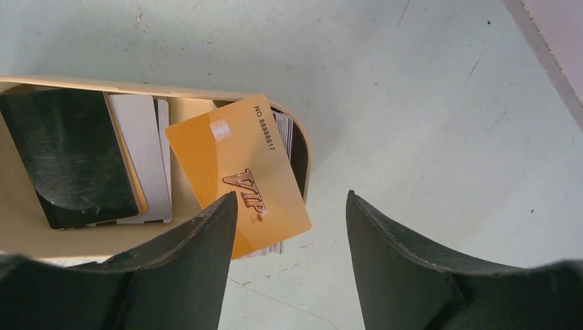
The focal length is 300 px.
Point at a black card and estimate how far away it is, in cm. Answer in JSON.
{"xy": [57, 119], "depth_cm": 16.9}
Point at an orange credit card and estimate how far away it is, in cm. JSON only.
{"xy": [225, 142], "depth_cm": 15.1}
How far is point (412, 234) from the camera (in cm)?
9.3
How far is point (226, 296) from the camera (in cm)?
25.4
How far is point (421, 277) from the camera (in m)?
0.063
